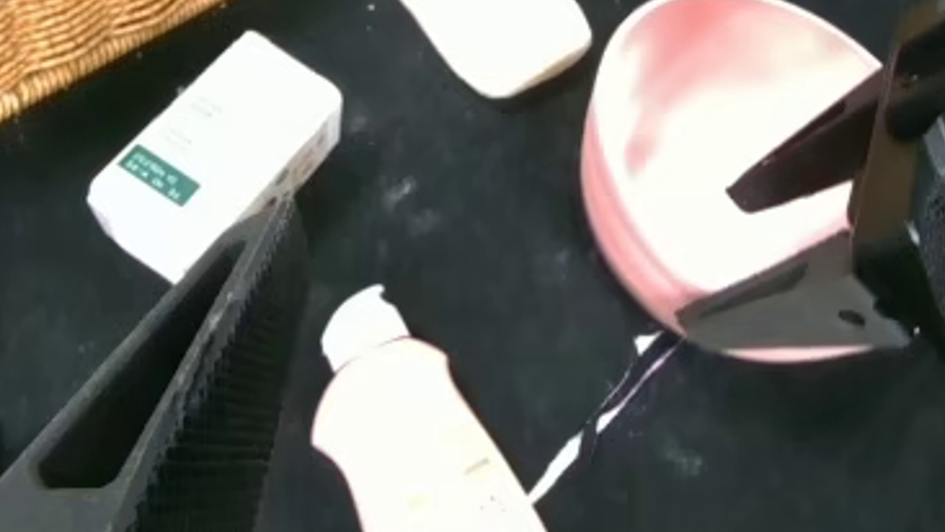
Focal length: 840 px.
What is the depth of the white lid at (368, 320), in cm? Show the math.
True size ≈ 2.7 cm
Edges: (322, 344), (394, 308)
Apparent size = √((394 − 322)² + (344 − 308)²) = 80 px
Distance = focal length × true size ÷ apparent size = 840 × 2.7 ÷ 80 = 28.4 cm
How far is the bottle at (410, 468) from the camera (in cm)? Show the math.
True size ≈ 4.6 cm
Edges: (355, 497), (486, 431)
Apparent size = √((486 − 355)² + (497 − 431)²) = 147 px
Distance = focal length × true size ÷ apparent size = 840 × 4.6 ÷ 147 = 26.3 cm
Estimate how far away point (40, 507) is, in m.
0.07
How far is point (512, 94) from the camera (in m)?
0.35
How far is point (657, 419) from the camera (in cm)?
31.7
